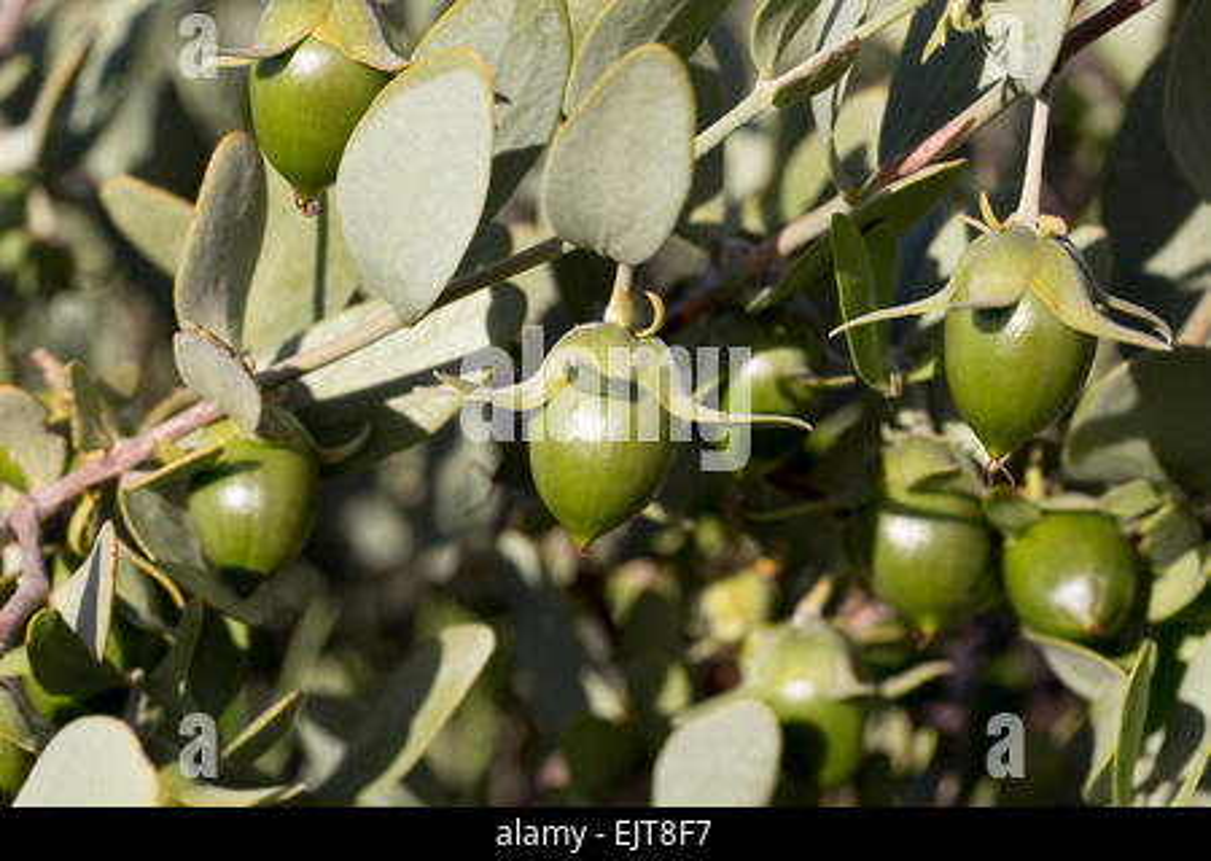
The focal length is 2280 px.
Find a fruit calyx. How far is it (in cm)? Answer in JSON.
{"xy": [1032, 275], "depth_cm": 18.9}
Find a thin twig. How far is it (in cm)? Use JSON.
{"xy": [1034, 160], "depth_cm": 19.3}
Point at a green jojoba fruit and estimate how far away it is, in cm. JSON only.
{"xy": [1023, 329], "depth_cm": 18.8}
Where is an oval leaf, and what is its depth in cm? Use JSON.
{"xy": [418, 178], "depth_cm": 18.8}
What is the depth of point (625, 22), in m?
0.191
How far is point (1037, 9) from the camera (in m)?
0.190
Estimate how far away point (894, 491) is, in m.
0.232
